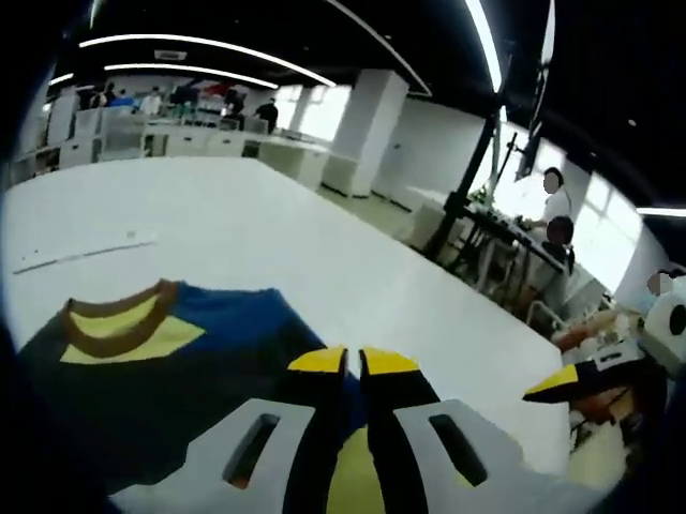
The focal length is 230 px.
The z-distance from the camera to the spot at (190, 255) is 22.6 cm.
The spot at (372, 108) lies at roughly 377.0 cm from the camera.
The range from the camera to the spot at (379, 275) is 34.4 cm.
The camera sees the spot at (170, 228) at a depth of 25.2 cm.
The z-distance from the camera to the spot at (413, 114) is 440.4 cm.
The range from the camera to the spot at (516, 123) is 304.1 cm.
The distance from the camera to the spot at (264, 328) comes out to 17.8 cm.
